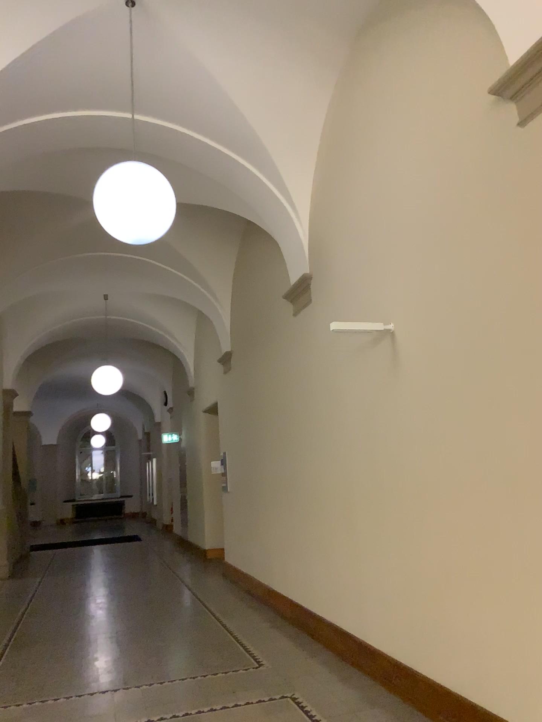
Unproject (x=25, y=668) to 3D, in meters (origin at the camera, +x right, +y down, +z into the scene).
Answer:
(-1.87, 2.41, 4.58)

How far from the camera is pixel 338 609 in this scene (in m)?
4.79

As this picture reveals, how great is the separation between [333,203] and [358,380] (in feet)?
5.00

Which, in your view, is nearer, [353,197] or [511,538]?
[511,538]

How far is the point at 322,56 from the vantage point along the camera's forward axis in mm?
4695

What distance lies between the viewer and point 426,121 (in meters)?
3.61

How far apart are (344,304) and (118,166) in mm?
2080

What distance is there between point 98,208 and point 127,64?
63.9 inches

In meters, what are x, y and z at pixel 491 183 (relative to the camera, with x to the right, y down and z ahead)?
(1.12, -0.86, 3.03)

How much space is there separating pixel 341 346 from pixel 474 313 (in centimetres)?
178

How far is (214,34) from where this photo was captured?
437 centimetres

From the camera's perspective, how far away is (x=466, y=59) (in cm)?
322

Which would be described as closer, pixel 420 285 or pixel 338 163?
pixel 420 285

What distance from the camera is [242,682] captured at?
4.24m

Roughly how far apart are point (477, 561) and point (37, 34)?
14.3 ft

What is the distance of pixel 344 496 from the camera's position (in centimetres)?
475

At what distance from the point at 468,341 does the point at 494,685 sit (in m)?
1.75

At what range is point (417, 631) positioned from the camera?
3.74 metres

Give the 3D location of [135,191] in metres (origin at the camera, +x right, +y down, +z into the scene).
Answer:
(-0.79, -0.95, 3.51)

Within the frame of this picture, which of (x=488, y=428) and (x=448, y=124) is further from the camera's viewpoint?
(x=448, y=124)

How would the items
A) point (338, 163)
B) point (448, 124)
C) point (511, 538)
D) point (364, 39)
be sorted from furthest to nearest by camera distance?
1. point (338, 163)
2. point (364, 39)
3. point (448, 124)
4. point (511, 538)

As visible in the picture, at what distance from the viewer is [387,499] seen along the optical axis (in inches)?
164

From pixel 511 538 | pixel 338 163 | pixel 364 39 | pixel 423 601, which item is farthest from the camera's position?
pixel 338 163
